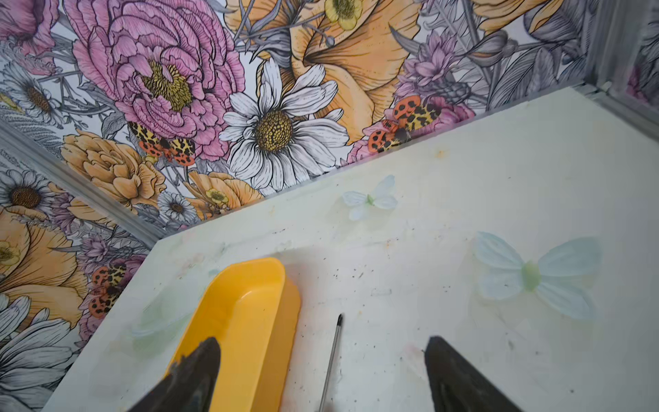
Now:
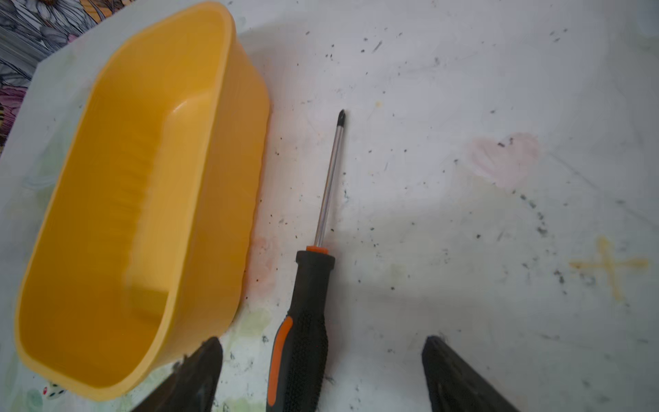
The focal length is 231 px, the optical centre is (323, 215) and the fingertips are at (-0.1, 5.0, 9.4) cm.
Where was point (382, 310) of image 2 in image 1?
out of view
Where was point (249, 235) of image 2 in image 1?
[280, 396]
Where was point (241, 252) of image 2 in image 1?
[274, 411]
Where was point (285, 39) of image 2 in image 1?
[312, 260]
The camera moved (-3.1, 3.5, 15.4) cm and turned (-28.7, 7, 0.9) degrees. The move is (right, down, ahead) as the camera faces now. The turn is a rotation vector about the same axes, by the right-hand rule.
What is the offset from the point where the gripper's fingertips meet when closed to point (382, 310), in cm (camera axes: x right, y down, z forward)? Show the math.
In image 1: out of view, so can't triangulate
Depth by eye ≈ 13.7 cm
Right of the camera ≈ 3.5 cm
Down from the camera ≈ 5.3 cm
Offset = (right, down, depth) - fingertips = (3.5, 5.3, 13.7) - (-0.1, 5.0, 9.4) = (3.6, 0.3, 4.3) cm
Between the fingers? no
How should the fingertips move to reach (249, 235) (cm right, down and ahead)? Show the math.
In image 1: (280, 396)
Lens distortion: small, but non-square pixels can throw off triangulation
Depth by eye ≈ 17.2 cm
Right of the camera = (x - centre x) · depth / focal length = (249 - 323) · 17.2 / 231 = -5.5 cm
Down from the camera = (y - centre y) · depth / focal length = (235 - 215) · 17.2 / 231 = 1.5 cm
Offset = (right, down, depth) - fingertips = (-5.5, 1.5, 17.2) - (-0.1, 5.0, 9.4) = (-5.4, -3.5, 7.8) cm
Between the fingers? no
